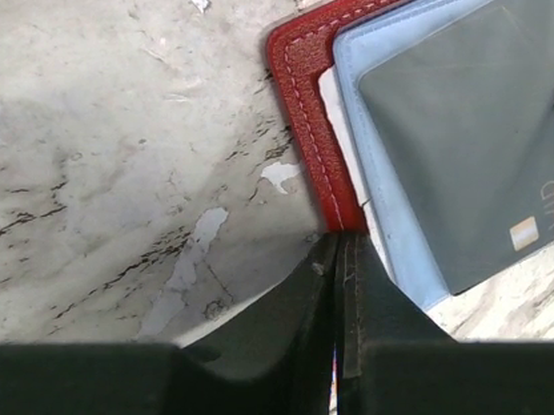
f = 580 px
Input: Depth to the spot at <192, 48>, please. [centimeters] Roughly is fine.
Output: 11 cm
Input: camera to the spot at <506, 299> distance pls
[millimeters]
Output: 210 mm
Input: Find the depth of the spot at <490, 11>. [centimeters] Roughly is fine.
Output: 12 cm
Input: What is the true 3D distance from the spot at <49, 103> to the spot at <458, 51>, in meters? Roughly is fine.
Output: 0.08 m
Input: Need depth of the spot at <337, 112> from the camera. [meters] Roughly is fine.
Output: 0.13 m
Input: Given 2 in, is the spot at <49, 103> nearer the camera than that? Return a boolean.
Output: false
